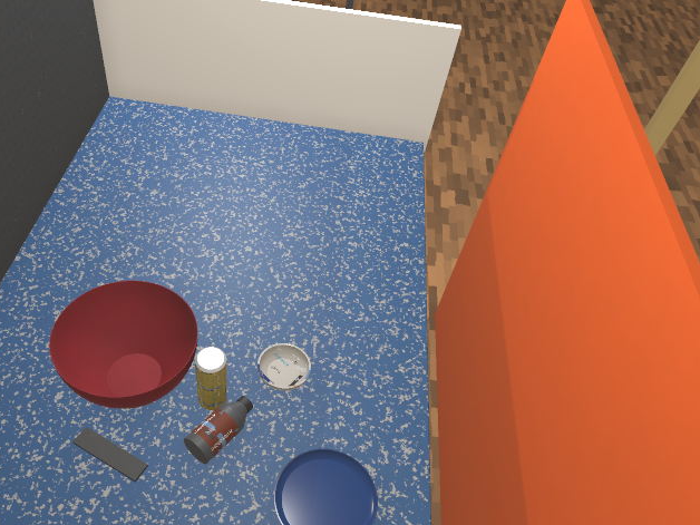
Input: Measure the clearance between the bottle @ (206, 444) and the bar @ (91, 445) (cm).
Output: 6.9 centimetres.
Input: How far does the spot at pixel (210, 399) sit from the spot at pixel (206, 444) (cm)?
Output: 9.1 centimetres.
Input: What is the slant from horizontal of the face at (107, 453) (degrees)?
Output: 0°.
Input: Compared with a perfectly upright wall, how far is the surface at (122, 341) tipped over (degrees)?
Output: 45°.
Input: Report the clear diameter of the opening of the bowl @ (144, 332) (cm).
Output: 24.4 centimetres.
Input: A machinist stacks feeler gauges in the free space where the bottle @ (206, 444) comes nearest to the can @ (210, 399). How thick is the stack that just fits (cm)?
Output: 1.0 centimetres.
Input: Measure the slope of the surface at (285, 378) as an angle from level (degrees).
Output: 0°.
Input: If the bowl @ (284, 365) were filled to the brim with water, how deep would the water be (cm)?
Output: 2.4 centimetres.
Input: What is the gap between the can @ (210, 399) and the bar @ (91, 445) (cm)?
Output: 14.0 centimetres.
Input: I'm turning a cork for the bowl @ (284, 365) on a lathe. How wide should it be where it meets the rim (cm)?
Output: 9.4 centimetres.
